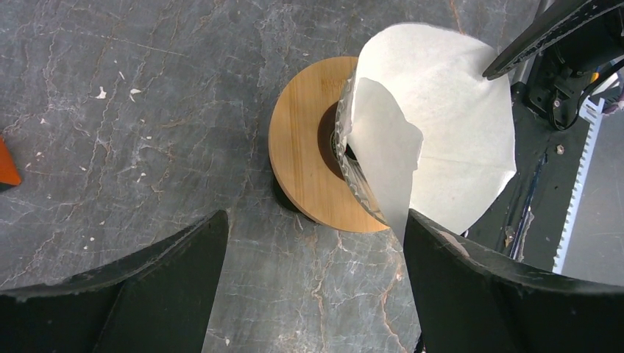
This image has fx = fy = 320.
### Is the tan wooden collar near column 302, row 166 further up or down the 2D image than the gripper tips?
In the 2D image, the tan wooden collar near column 302, row 166 appears further up.

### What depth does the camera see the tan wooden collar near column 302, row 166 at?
19.7 centimetres or so.

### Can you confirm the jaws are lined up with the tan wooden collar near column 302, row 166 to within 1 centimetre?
no

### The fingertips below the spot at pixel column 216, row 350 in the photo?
No.

